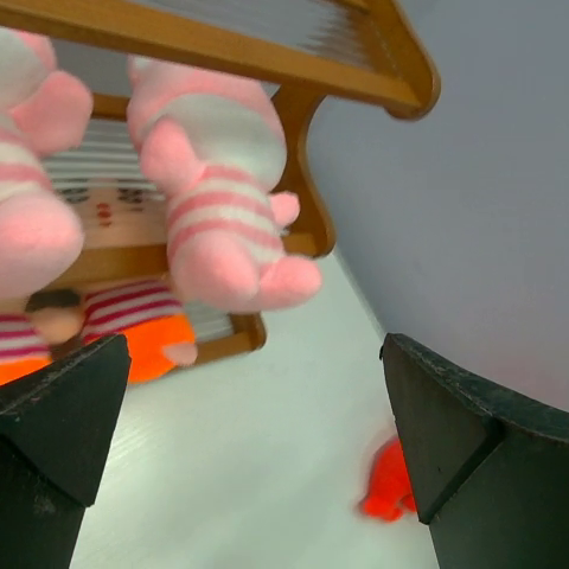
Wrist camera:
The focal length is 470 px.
Query: Tell me how far the end effector's fingertips are from the pink toys near (210,178). Report lengths in inches. No need to be exact.
Result: 6 inches
